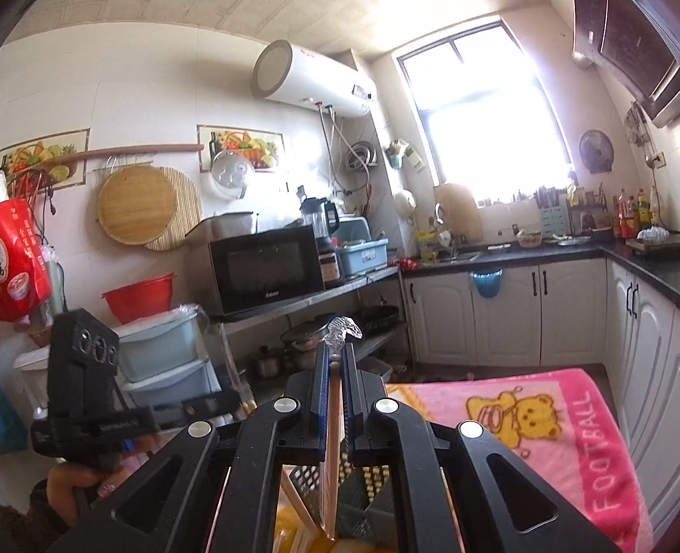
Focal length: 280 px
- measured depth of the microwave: 93.7 centimetres
